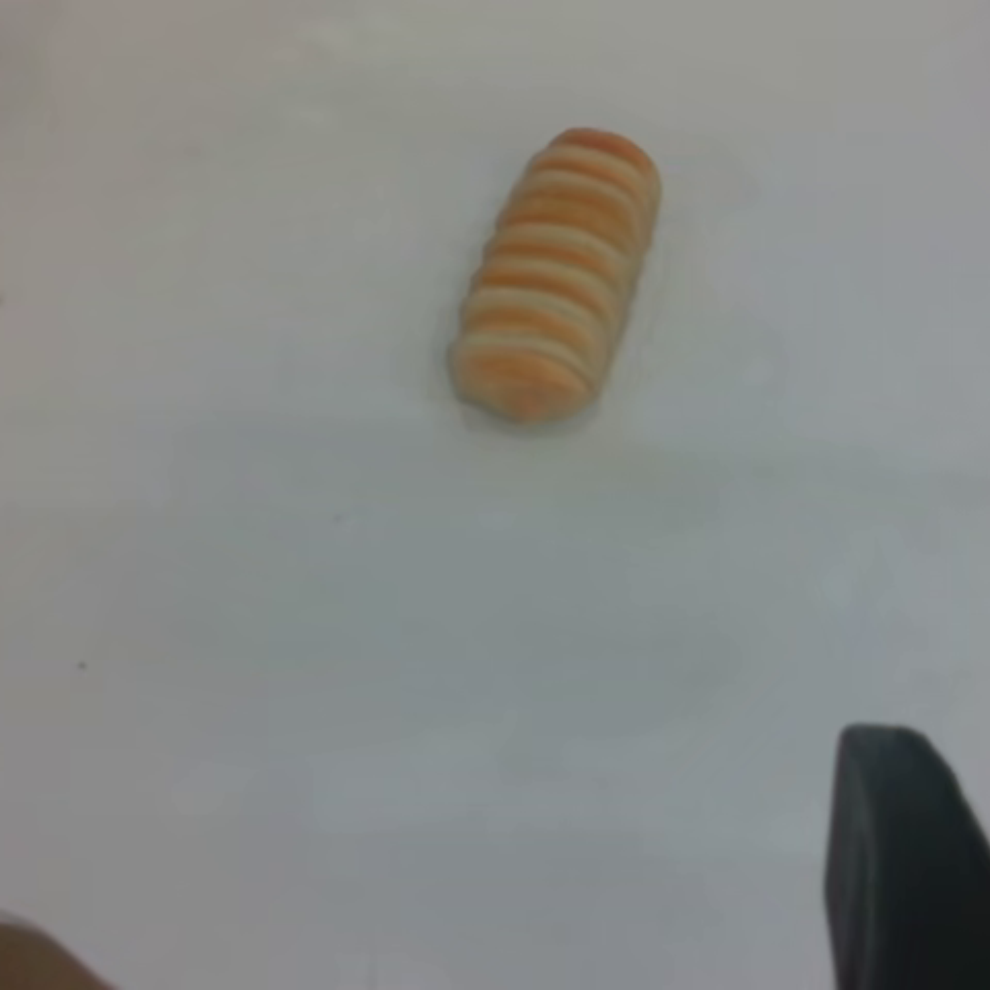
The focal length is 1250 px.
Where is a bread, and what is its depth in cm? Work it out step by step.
Pixel: (557, 279)
Edges: (485, 249), (630, 302)
Size in the image = sqrt((630 - 485)**2 + (302 - 249)**2) = 154 px
Actual size ~ 6.3 cm
Distance = focal length * actual size / size in the image = 1250 * 6.3 / 154 = 51.1 cm
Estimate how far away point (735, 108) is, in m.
0.594
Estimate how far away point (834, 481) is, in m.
0.496
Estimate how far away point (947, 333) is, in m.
0.535
